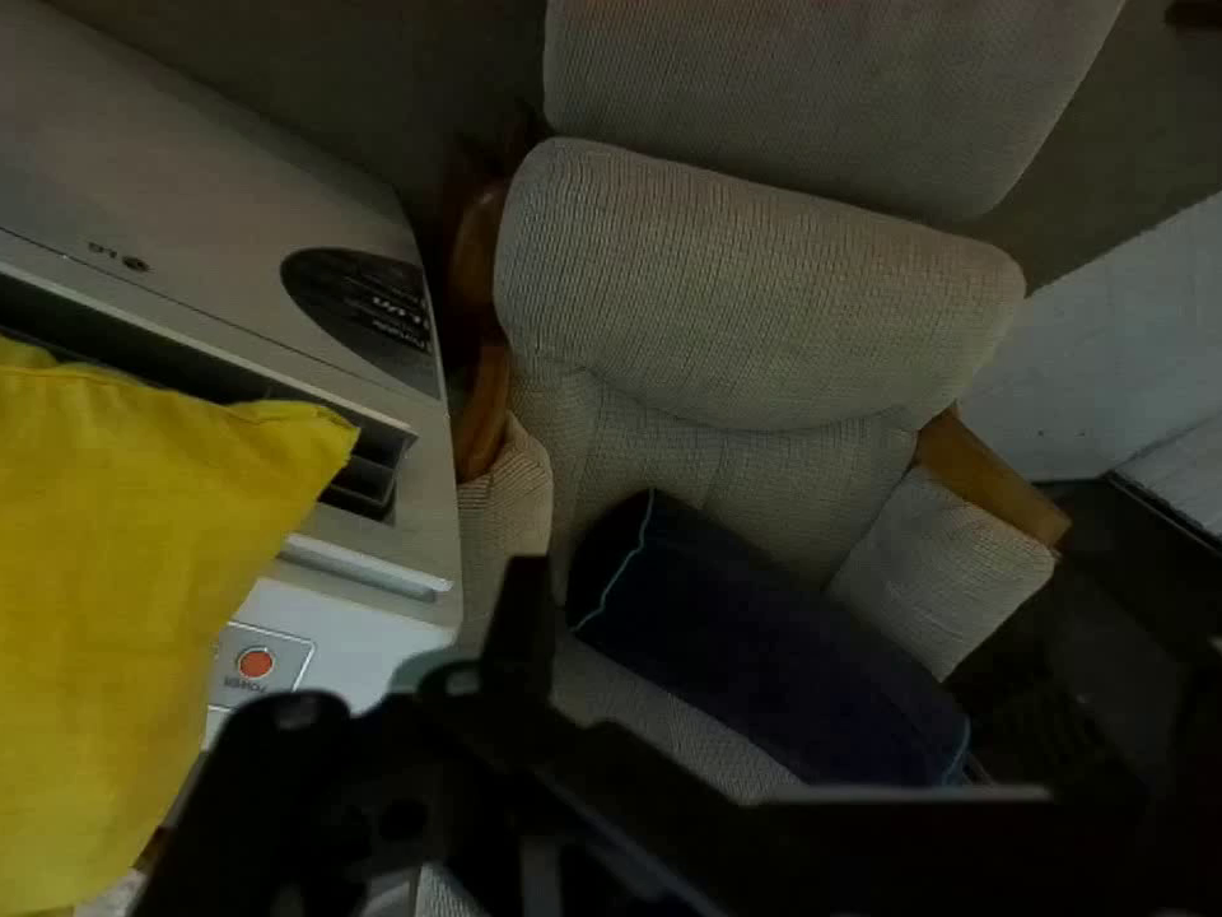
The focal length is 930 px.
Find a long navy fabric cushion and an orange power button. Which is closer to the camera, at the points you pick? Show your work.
Long navy fabric cushion: pixel (685, 606), depth ~ 89.4 cm
Orange power button: pixel (255, 660), depth ~ 47.9 cm
Compare the depths: 47.9 < 89.4
Closer to the camera: orange power button
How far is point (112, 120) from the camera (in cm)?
72.2
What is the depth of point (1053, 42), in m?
0.888
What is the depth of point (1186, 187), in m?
1.538
